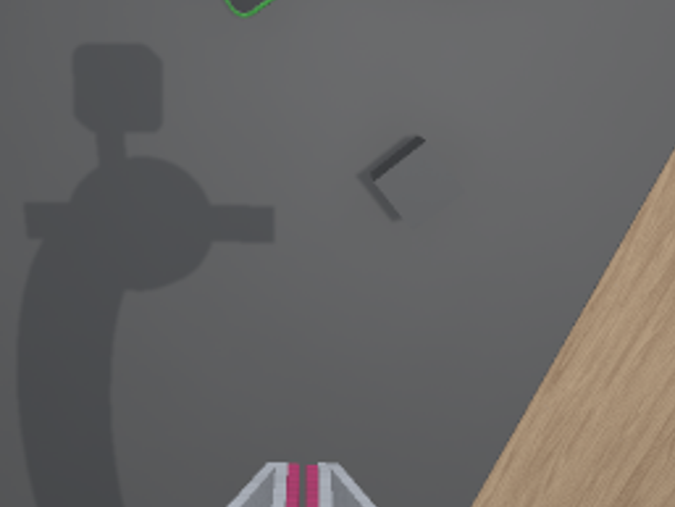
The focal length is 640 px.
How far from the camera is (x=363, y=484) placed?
0.480 m

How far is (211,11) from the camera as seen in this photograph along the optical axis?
391 millimetres

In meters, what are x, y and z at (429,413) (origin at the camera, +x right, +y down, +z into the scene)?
(0.066, 0.116, 0.465)

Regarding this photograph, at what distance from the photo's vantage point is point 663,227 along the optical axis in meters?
1.229

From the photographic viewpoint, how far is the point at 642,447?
135.3 cm

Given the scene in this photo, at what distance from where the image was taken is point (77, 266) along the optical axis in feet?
1.420

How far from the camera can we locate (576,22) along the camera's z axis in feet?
1.299

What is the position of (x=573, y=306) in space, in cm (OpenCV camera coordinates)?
(16.1, 3.6, 44.4)

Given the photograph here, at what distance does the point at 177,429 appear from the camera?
0.467 m

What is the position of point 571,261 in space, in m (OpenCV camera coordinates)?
(0.156, 0.005, 0.436)

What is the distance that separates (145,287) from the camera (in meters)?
0.437

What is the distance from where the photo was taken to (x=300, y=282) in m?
0.438
